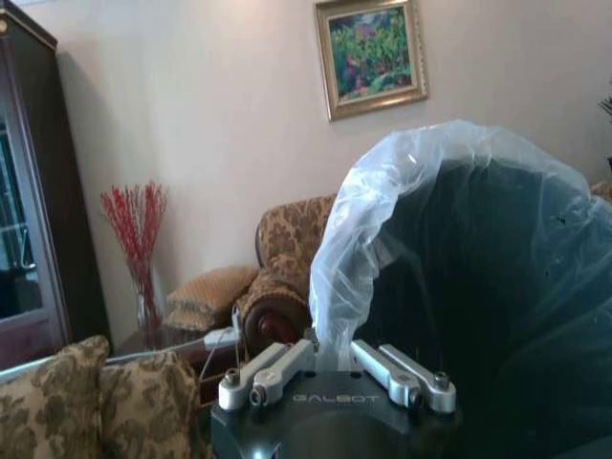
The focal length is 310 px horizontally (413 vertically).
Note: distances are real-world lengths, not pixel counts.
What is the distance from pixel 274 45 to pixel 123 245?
1512 mm

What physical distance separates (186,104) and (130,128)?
0.419 meters

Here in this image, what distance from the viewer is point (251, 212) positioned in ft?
7.741

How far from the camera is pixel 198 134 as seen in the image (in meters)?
2.307

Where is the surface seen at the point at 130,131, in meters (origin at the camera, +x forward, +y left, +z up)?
(2.250, 1.288, 0.539)

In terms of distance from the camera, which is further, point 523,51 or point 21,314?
point 523,51

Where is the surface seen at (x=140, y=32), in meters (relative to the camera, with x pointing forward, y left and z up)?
(2.242, 1.215, 1.069)

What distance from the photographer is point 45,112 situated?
6.378ft

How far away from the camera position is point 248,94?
234.3cm

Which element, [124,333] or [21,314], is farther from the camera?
[124,333]

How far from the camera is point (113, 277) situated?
225.0cm

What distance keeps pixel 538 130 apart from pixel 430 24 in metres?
1.156

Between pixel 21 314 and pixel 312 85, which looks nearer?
pixel 21 314

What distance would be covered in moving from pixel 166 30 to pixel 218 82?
0.453 m

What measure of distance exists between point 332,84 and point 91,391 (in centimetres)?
210.6

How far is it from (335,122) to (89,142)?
5.871 feet

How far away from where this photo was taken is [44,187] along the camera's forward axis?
5.974ft

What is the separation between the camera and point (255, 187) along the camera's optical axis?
236.3 cm

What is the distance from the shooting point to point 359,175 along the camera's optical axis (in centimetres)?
25.2

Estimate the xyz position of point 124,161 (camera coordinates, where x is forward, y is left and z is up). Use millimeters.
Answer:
(2248, 1329, 378)

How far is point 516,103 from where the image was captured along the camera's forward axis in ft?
8.550
